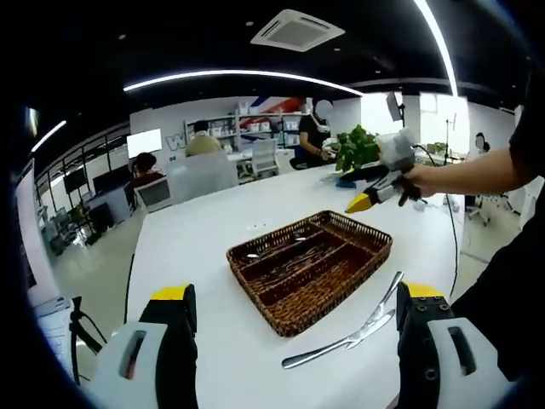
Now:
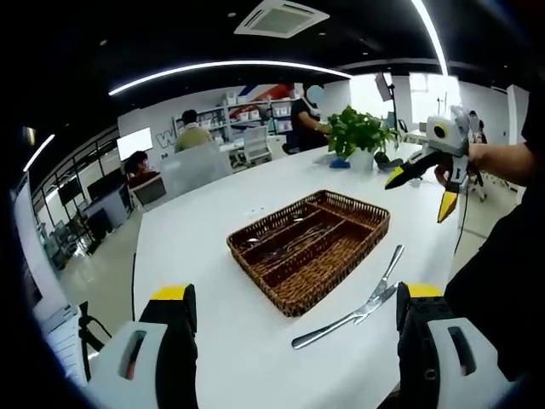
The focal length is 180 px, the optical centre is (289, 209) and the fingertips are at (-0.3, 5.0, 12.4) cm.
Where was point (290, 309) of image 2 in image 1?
[284, 330]
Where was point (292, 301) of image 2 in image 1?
[286, 322]
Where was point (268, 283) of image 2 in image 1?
[264, 301]
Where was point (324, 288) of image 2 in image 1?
[320, 311]
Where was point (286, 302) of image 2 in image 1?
[280, 323]
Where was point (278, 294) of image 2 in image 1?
[273, 313]
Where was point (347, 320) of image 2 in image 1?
[340, 345]
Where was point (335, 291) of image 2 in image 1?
[330, 315]
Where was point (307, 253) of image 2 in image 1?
[306, 274]
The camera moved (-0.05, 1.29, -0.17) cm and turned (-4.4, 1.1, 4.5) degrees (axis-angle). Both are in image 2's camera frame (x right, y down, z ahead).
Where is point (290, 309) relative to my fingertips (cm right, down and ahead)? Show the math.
In image 1: (284, 330)
Lens distortion: too large to triangulate
Depth ≈ 25.7 cm
Right of the camera ≈ 0.2 cm
Down from the camera ≈ 16.0 cm
Offset = (right, down, depth) − fingertips = (0.2, 16.0, 25.7) − (-0.3, 5.0, 12.4) = (0.5, 11.0, 13.3) cm
Would closing now pinch that exact spot? no
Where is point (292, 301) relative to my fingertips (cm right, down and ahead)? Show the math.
In image 1: (286, 322)
Lens distortion: too large to triangulate
Depth ≈ 24.9 cm
Right of the camera ≈ 0.4 cm
Down from the camera ≈ 13.9 cm
Offset = (right, down, depth) − fingertips = (0.4, 13.9, 24.9) − (-0.3, 5.0, 12.4) = (0.7, 8.9, 12.5) cm
Would closing now pinch that exact spot? no
